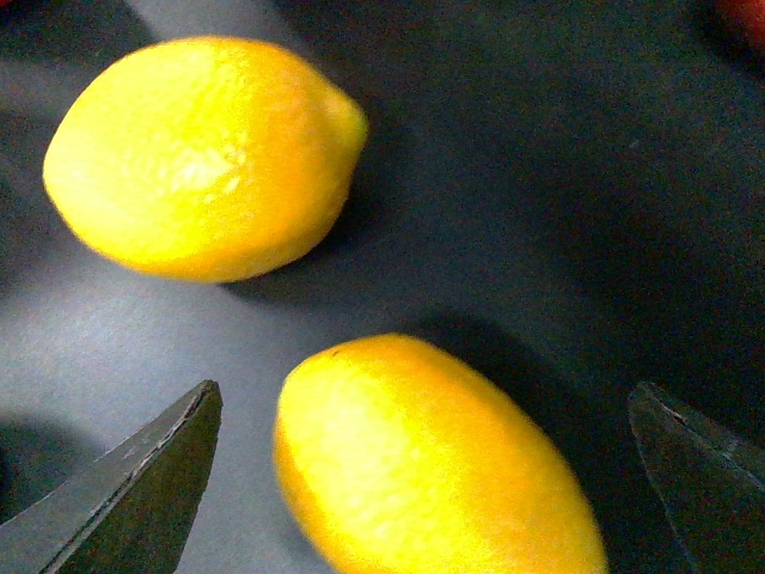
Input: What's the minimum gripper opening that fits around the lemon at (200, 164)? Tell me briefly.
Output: 7.0 cm, roughly.
